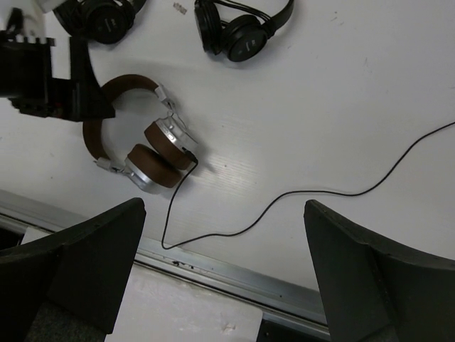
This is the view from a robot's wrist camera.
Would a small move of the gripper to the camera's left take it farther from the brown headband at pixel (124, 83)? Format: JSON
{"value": "no"}
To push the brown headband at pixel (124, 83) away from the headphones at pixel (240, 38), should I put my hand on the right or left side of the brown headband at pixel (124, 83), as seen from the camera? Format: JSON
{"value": "right"}
